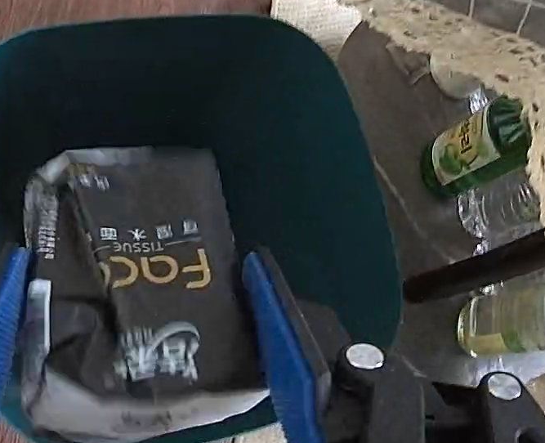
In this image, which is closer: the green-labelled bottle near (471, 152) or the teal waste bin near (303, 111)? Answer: the teal waste bin
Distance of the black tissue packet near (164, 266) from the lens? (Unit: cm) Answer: 11.1 centimeters
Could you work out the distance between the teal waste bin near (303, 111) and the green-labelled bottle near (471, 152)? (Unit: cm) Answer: 18.8 centimeters
